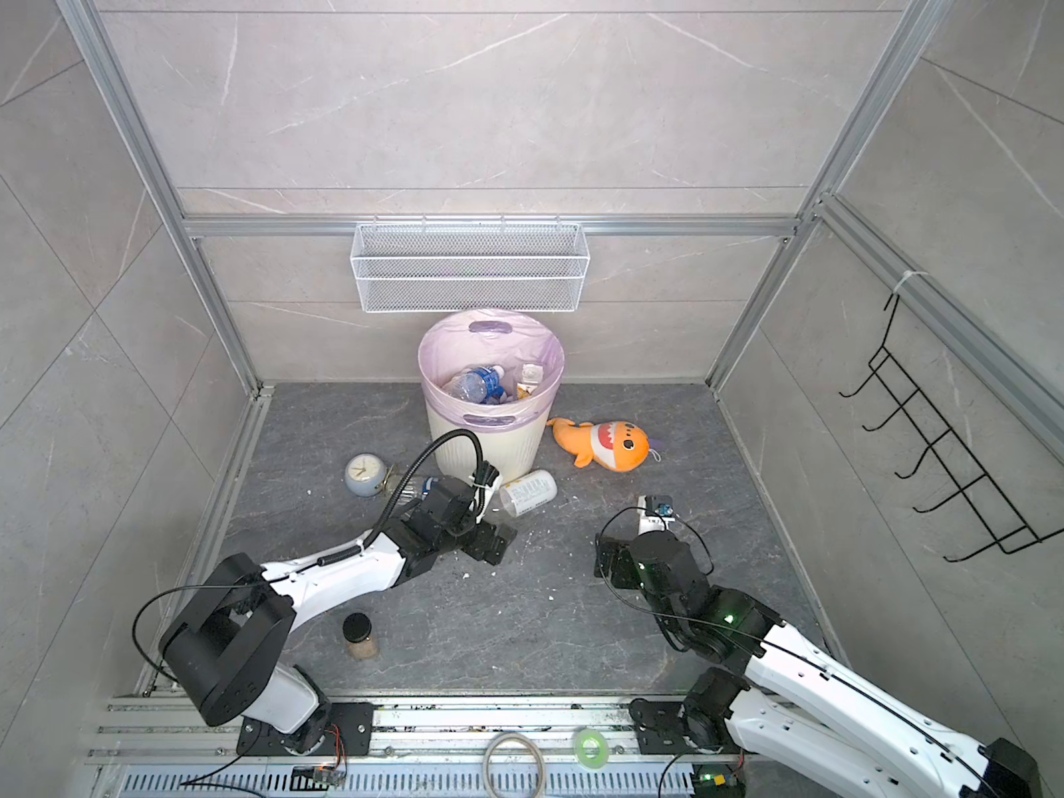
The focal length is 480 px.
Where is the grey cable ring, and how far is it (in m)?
(485, 765), 0.711 m
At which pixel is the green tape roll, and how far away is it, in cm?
(598, 761), 72.6 cm
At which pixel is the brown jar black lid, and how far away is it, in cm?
(361, 643), 75.1 cm
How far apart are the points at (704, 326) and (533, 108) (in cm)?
63.8
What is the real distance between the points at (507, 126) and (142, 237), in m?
0.664
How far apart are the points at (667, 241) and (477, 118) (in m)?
0.444
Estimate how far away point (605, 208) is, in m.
0.920
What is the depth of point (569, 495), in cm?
102.6
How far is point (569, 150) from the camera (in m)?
0.839
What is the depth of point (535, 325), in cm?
92.0
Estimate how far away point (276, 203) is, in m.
0.904
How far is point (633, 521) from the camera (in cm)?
98.5
